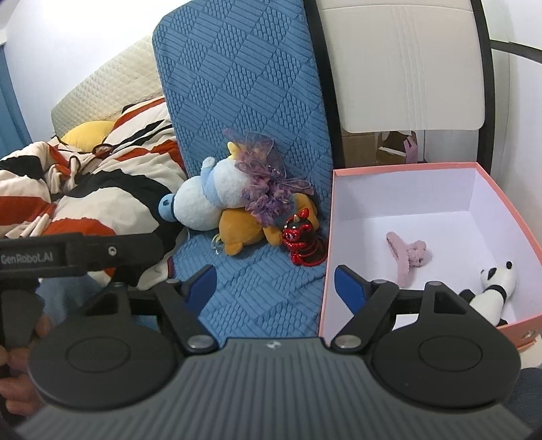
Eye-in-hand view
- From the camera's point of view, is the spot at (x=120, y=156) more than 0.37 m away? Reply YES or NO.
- YES
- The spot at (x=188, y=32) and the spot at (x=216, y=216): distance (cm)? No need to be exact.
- 39 cm
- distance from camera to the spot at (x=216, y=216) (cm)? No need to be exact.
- 50 cm
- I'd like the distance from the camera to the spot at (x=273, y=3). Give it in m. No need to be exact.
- 0.31 m
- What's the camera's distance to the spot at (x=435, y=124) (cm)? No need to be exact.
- 35 cm
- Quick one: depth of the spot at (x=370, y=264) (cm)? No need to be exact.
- 40 cm
